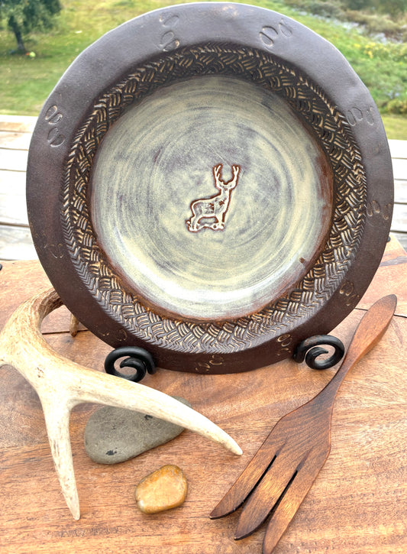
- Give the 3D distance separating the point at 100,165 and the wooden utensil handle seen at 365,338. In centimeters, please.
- 25.7 cm
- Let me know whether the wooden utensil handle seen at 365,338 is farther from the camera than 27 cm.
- yep
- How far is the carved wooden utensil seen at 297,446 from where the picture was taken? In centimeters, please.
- 54.4 cm
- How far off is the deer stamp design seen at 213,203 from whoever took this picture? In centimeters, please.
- 55.1 cm
